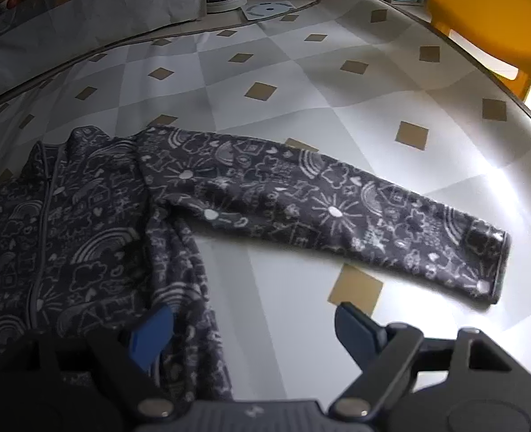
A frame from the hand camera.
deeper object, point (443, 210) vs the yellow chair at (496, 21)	the yellow chair at (496, 21)
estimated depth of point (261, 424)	50 millimeters
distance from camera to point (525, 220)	323 millimeters
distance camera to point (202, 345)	252 millimeters
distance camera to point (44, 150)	400 millimeters
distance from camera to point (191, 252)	310 millimeters
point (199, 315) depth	265 millimeters
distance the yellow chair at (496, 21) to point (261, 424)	690 millimeters
